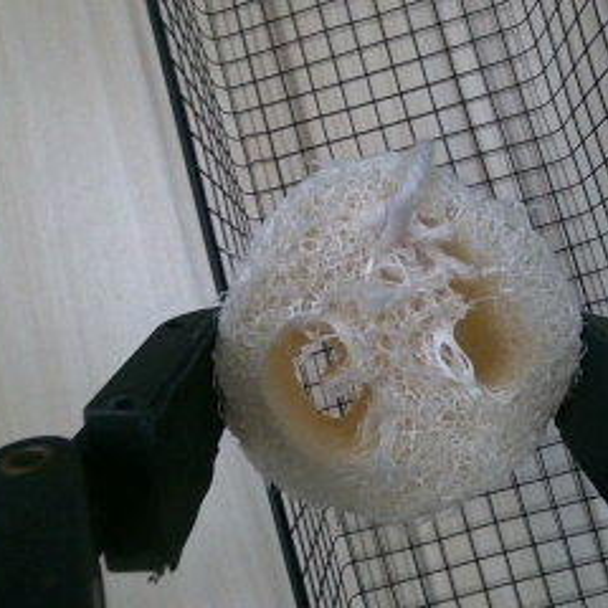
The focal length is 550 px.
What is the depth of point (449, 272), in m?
0.080
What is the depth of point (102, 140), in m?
0.263
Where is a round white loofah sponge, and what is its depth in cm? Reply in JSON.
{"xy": [401, 274], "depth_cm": 8.0}
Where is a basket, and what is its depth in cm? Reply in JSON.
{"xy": [505, 79], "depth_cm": 25.0}
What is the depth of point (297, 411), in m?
0.083
